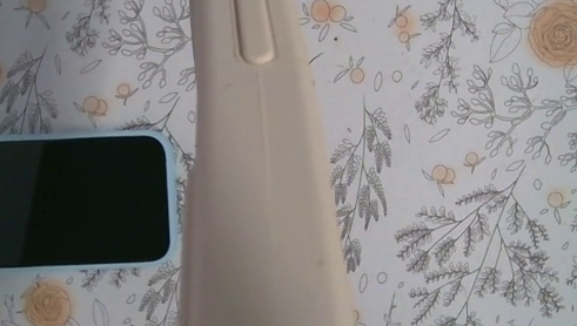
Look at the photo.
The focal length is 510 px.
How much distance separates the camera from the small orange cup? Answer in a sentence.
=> I can't tell, because I don't see any small orange cup.
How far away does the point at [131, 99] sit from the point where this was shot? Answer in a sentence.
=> The point at [131, 99] is at a depth of 28.6 centimetres.
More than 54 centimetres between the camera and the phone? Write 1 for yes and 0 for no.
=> 0
